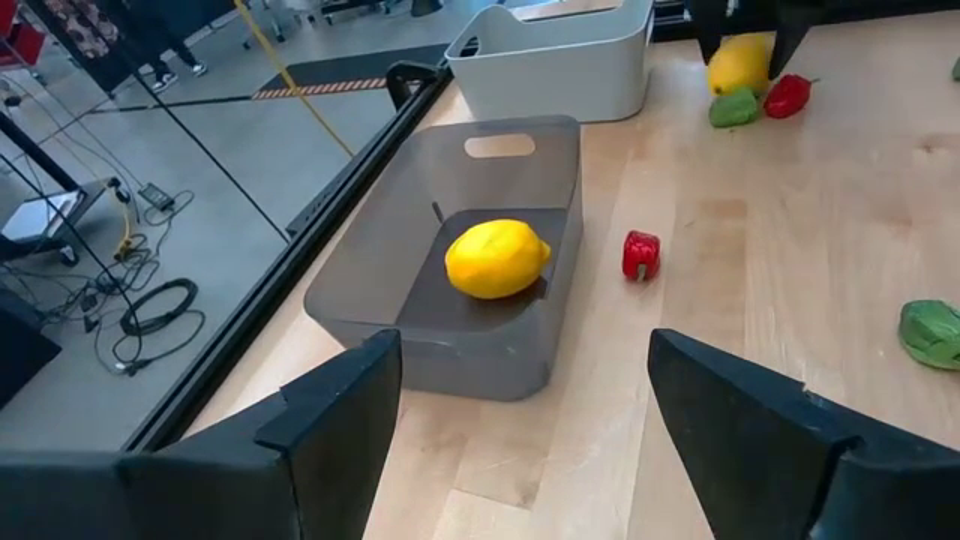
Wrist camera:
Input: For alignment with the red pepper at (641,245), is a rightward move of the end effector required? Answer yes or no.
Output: Yes.
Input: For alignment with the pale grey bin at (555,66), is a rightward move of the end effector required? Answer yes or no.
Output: Yes.
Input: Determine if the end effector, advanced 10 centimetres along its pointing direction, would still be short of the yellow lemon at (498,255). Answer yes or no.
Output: Yes.
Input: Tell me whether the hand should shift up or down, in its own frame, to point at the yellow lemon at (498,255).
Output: Down.
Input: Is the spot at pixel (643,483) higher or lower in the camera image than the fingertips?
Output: Lower.
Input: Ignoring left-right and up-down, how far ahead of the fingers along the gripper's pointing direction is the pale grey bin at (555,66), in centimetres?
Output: 38 centimetres.
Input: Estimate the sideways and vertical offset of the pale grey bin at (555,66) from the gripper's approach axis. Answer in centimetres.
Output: 5 centimetres to the right, 8 centimetres up.
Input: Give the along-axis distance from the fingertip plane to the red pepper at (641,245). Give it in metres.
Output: 0.21 metres.
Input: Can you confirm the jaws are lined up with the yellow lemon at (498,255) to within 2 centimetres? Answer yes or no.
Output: No.
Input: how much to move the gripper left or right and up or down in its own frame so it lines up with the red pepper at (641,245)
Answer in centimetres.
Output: 9 centimetres to the right, 3 centimetres down.
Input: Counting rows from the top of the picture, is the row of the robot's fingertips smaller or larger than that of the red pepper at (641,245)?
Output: Larger.
